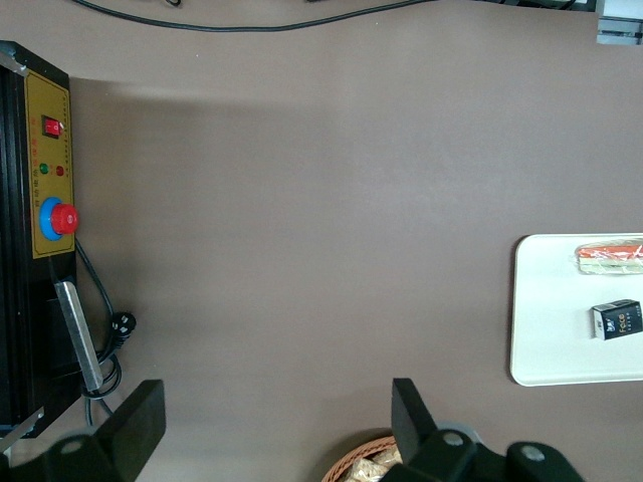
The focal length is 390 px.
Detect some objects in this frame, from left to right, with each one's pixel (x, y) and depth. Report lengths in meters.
1. black control box: [38, 364]; 0.460 m
2. brown wicker basket: [374, 447]; 0.613 m
3. wrapped snack: [388, 458]; 0.606 m
4. white tray: [554, 341]; 0.658 m
5. small black box: [622, 317]; 0.633 m
6. wrapped snack: [623, 256]; 0.635 m

